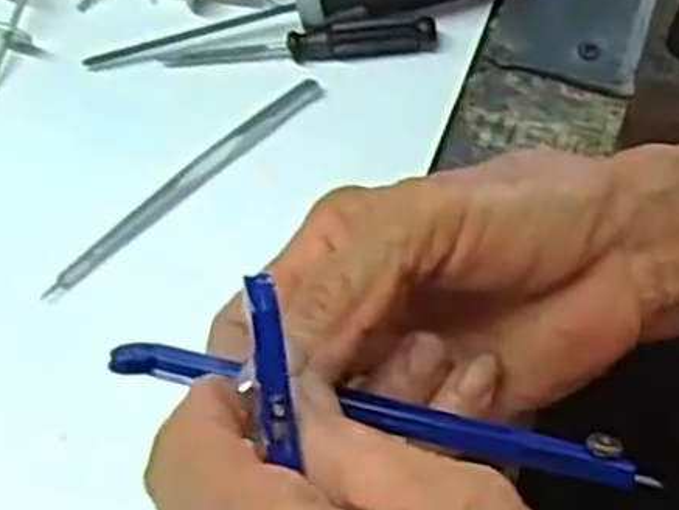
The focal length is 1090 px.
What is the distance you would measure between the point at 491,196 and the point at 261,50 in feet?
0.492

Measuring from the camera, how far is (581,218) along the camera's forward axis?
25.3 centimetres

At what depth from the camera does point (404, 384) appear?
0.853ft

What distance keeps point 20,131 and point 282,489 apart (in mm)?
249

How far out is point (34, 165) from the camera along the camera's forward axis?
385 millimetres

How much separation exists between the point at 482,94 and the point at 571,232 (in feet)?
0.392

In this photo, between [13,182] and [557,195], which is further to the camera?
[13,182]

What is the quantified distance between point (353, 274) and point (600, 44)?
165 mm

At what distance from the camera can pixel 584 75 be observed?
359 millimetres

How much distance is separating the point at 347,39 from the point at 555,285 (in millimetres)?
144

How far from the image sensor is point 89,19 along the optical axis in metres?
0.388

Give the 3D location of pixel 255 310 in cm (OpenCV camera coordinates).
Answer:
(-1.6, 1.0, 21.2)

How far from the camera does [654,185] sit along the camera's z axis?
26.4cm

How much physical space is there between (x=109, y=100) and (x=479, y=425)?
0.198m

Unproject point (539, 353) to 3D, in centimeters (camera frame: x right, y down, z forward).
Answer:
(4.9, 2.4, 26.6)

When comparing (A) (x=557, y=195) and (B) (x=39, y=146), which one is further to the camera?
(B) (x=39, y=146)

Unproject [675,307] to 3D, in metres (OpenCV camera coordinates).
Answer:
(0.085, 0.013, 0.270)

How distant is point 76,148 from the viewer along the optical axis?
0.386 meters

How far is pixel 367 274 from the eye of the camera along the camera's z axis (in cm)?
24.5

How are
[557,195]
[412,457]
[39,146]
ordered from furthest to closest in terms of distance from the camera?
[39,146] → [557,195] → [412,457]

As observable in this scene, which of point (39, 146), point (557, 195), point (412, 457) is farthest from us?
point (39, 146)

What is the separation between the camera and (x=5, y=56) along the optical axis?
14.99 inches

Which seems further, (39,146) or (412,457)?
(39,146)
